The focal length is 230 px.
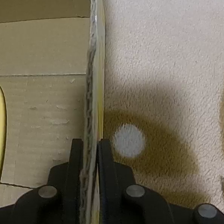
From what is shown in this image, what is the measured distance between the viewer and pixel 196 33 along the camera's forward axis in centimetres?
22.5

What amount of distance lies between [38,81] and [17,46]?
50 mm

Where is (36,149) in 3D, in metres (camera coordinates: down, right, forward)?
(0.031, -0.061, 0.181)

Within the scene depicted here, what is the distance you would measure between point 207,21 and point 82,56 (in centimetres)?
14.5

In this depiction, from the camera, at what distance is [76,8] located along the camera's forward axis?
21.2cm

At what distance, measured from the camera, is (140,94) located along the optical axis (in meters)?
0.199

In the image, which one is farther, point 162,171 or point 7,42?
point 7,42

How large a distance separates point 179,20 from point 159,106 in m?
0.106

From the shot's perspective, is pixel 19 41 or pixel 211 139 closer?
pixel 211 139

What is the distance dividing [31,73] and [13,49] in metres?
0.039

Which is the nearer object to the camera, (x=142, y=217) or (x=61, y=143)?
(x=142, y=217)

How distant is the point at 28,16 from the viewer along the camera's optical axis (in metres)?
0.219

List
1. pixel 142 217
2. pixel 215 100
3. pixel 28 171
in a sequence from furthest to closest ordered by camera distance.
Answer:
pixel 215 100 → pixel 28 171 → pixel 142 217

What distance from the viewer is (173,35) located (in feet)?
0.736

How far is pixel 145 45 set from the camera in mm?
220

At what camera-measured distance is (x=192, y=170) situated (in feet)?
0.571

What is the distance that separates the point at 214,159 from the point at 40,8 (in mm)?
214

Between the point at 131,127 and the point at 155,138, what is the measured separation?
0.84 inches

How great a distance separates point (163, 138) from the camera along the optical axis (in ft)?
0.606

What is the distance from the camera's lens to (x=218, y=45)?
0.717ft

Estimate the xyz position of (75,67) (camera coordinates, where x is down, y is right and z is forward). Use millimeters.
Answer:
(-40, -33, 205)

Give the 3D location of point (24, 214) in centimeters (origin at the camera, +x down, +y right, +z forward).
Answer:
(3.4, -2.8, 6.8)

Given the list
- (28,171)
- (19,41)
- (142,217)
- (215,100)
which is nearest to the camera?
(142,217)
